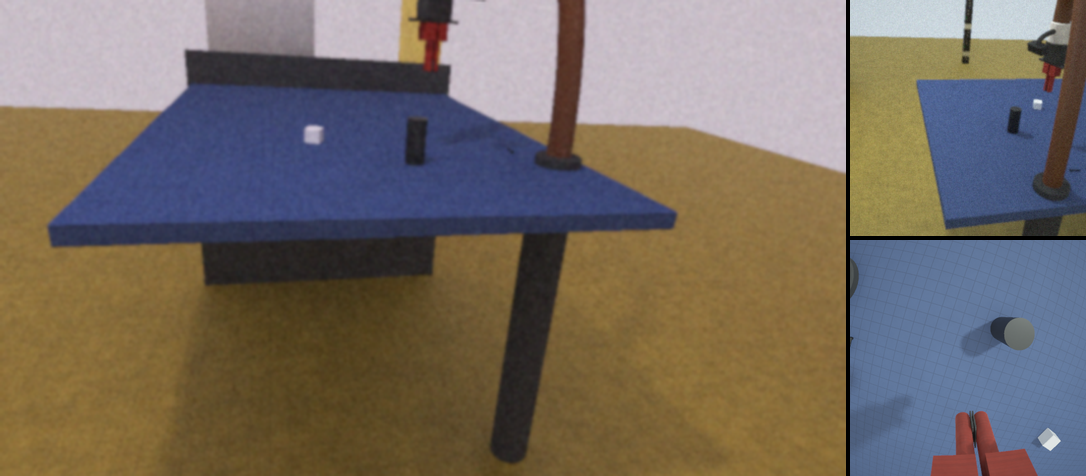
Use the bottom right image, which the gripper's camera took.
What's the straight-line gap from fingertip to the cube? Answer: 245 mm
Can you confirm the cylinder lies to the right of the end effector? Return a boolean. Answer: true
From the tips of the fingers, how far is it to the bolt? Answer: 242 mm
How far in the gripper's pointing direction does the cylinder lie beyond the fingertips? Answer: 74 mm
